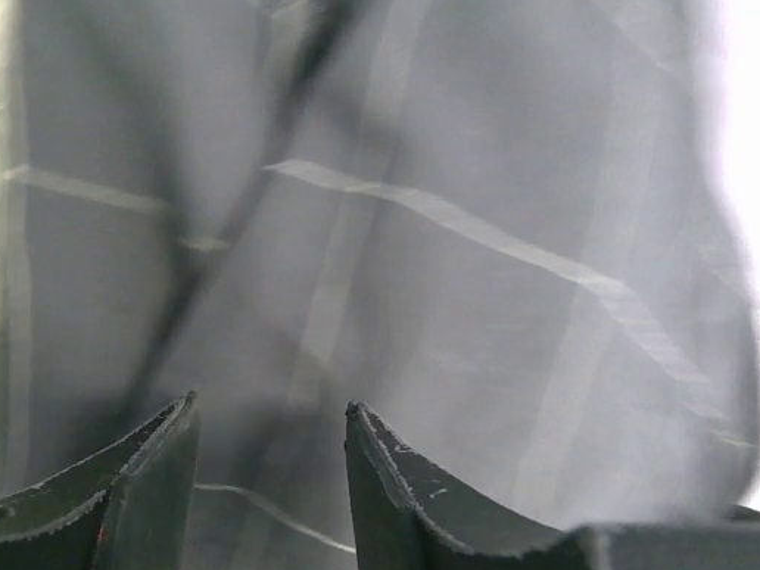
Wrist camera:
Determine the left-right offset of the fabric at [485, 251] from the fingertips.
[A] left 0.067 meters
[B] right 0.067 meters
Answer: B
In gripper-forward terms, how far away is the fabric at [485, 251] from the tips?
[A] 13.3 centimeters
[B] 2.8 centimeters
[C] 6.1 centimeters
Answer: C
